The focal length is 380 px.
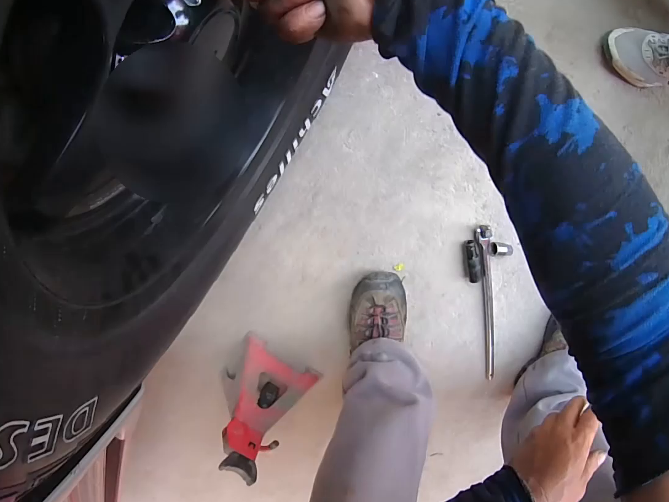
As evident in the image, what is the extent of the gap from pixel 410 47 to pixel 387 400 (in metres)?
0.510

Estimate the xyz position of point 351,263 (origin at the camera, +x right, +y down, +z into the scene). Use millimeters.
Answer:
(32, 22, 698)

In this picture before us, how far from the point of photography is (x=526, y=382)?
629 mm

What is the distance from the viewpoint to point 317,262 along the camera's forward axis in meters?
0.705

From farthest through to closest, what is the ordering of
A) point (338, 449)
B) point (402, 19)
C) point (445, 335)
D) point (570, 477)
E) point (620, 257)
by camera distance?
point (445, 335) > point (338, 449) > point (570, 477) > point (402, 19) > point (620, 257)

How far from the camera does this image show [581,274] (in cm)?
16.6

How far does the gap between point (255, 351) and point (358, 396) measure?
0.274 metres

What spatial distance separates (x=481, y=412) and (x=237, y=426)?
54.8 cm

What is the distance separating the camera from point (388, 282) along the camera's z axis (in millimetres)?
658

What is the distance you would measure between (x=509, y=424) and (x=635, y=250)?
59.7cm

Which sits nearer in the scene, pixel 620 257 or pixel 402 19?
pixel 620 257

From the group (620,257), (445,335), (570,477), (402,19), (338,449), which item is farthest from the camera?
(445,335)

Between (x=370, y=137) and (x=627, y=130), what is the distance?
0.500 metres

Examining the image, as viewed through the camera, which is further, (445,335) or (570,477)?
(445,335)

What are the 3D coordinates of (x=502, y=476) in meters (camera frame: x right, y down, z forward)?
(0.159, 0.194, 0.273)

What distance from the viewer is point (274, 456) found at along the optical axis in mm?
978

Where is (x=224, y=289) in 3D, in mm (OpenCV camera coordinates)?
(-229, 79, 762)

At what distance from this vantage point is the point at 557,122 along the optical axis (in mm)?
153

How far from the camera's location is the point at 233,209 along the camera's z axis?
0.444 meters

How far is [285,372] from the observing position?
2.462ft

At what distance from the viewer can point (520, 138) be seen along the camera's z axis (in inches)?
6.59

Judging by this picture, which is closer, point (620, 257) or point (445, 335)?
point (620, 257)

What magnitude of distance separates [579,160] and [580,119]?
0.022 m
